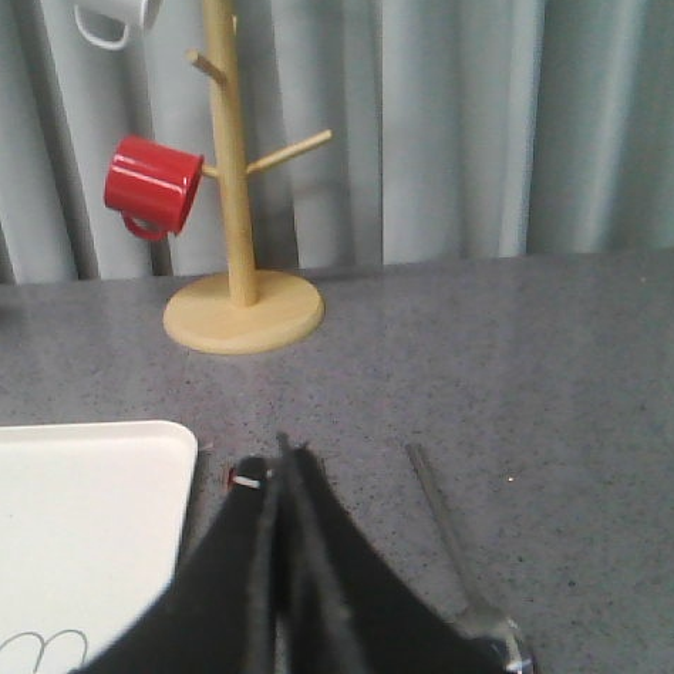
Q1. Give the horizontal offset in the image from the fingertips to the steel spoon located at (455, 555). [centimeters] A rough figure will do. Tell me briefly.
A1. I'd say 10 centimetres to the right.

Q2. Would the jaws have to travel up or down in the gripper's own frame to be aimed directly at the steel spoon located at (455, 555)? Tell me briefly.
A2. Shift down.

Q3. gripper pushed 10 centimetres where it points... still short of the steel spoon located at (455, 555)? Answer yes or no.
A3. yes

